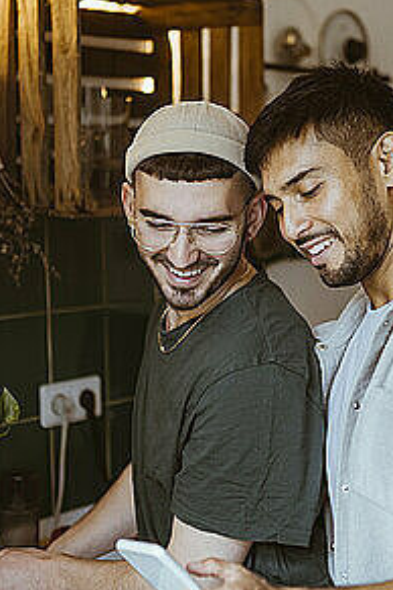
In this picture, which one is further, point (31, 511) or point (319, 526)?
point (31, 511)

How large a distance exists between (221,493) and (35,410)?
3.10 ft

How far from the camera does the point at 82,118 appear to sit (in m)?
2.19

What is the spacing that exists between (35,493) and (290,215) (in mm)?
1025

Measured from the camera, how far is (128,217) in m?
1.84

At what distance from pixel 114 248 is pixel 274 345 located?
38.5 inches

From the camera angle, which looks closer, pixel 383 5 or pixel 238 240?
pixel 238 240

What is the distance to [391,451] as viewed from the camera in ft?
5.00

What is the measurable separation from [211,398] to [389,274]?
0.90ft

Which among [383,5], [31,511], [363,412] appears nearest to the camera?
[363,412]

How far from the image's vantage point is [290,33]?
295 cm

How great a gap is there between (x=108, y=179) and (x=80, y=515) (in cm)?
72

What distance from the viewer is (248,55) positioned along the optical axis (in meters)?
2.47

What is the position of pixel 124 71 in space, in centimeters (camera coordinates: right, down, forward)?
(-13, -41, 236)

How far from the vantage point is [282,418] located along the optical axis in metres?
1.61

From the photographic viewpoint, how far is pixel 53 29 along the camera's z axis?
7.09 feet

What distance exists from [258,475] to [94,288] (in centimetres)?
103

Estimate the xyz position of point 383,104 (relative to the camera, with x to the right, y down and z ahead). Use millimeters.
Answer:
(234, -238, 1599)

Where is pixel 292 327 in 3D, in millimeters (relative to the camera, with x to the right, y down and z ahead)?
(127, 43, 1684)

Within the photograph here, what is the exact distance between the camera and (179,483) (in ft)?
5.33

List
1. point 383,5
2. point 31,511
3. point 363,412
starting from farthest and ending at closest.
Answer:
point 383,5, point 31,511, point 363,412

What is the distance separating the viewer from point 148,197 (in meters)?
1.71

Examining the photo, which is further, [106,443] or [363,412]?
[106,443]
